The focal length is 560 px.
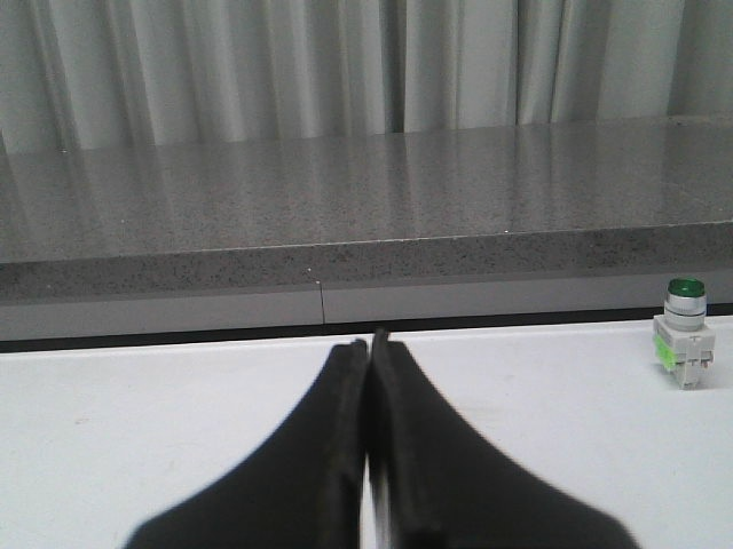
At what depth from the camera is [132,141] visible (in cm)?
113.9

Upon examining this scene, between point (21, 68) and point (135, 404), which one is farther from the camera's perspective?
point (21, 68)

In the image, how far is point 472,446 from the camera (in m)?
0.08

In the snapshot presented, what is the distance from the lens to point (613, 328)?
525 millimetres

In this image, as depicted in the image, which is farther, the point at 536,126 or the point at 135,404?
the point at 536,126

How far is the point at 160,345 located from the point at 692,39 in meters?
1.10

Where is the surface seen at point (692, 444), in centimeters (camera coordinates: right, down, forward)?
(21.5, 12.9, 37.5)

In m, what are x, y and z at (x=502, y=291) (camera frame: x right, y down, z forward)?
(0.127, 0.040, 0.528)

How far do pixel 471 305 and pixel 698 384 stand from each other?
192mm

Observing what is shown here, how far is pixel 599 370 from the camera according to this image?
46.3cm

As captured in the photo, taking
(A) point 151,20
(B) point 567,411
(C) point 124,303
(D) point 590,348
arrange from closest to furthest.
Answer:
(B) point 567,411 < (D) point 590,348 < (C) point 124,303 < (A) point 151,20

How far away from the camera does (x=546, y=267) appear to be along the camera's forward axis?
51.3cm

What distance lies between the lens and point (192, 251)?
513 millimetres

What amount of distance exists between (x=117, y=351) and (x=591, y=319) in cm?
45.3

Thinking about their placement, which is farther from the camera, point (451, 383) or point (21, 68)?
point (21, 68)

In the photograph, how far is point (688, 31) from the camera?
1071mm

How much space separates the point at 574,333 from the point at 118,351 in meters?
0.43

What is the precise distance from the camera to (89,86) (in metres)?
1.07

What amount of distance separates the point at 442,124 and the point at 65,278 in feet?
2.59

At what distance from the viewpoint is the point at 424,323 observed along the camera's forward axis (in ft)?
1.81

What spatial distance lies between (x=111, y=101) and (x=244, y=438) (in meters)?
0.91

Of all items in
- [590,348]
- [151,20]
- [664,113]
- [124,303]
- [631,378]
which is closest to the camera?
[631,378]

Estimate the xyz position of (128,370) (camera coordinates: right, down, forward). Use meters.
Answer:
(-0.214, 0.108, 0.507)
